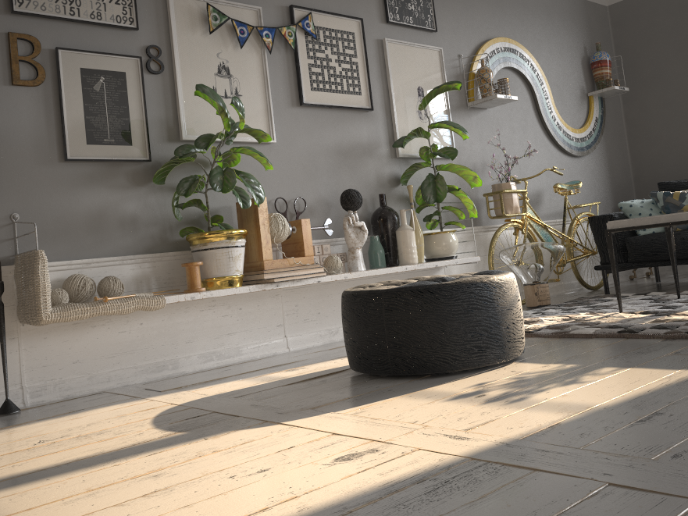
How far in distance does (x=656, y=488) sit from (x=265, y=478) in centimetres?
78

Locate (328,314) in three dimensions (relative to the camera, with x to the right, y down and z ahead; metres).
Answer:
(-0.09, 0.32, 4.04)

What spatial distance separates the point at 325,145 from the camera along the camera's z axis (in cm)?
413

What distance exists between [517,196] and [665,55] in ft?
8.39

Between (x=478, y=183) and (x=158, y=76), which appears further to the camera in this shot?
(x=478, y=183)

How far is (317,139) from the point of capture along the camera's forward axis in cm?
409

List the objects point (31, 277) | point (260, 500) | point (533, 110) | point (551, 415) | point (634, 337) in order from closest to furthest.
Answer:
point (260, 500) → point (551, 415) → point (31, 277) → point (634, 337) → point (533, 110)

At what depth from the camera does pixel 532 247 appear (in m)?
4.52

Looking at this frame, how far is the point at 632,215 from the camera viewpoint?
5.05 meters

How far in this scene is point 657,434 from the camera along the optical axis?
1.57 metres

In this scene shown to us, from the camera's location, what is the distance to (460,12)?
5.09 m

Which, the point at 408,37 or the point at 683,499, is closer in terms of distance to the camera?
the point at 683,499

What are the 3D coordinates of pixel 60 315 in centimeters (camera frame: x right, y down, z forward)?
(-113, 23, 276)

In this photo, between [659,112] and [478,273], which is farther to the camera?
[659,112]

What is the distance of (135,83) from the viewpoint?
334cm

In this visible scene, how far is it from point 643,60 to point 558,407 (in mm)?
5475

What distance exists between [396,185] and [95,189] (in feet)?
6.54

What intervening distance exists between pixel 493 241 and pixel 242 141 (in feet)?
6.47

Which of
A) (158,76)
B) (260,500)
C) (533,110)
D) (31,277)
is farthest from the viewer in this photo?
(533,110)

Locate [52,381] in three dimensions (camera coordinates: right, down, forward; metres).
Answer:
(-1.26, 0.53, 3.02)

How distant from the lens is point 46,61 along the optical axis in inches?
121

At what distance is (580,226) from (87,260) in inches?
167

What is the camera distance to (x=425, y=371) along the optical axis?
2536 mm
